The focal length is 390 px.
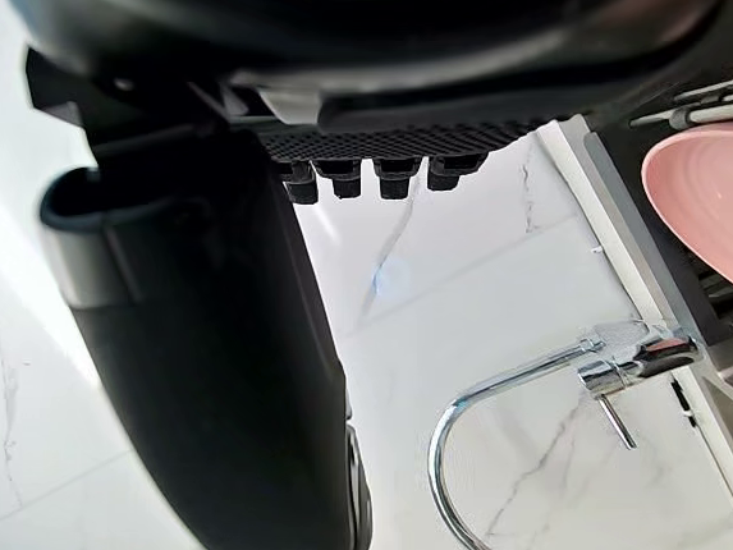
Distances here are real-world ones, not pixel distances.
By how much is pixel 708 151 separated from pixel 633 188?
8.4cm

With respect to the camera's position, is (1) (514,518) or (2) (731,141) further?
(1) (514,518)

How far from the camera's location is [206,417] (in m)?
0.05

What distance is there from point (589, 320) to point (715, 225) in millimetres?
241

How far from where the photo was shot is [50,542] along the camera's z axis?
587 millimetres

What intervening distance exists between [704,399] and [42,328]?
2.606ft

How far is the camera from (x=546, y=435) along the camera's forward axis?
545 mm

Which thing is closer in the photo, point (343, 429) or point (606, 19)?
point (606, 19)

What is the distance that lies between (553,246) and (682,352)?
0.17 metres

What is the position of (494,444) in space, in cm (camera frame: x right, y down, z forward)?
(18.0, 24.0, 56.1)

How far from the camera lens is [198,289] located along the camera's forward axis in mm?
48

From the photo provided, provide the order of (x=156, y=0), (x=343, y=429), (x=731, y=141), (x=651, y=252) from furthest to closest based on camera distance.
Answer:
(x=651, y=252) > (x=731, y=141) > (x=343, y=429) > (x=156, y=0)

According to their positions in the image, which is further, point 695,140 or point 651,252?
point 651,252

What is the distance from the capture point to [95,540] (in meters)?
0.57

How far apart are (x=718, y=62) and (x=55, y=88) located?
7.30 inches

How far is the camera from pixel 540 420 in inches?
21.34

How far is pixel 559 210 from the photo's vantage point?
0.48 m

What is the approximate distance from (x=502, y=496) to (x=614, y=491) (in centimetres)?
15.0

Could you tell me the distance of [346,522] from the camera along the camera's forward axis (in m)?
0.07

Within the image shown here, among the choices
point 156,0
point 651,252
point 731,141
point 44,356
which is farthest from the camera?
point 44,356

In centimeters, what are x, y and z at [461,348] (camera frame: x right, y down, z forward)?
(12.8, 10.1, 54.0)

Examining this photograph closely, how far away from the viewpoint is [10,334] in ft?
1.70

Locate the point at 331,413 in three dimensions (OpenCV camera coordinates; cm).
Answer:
(-0.6, 2.3, 6.5)
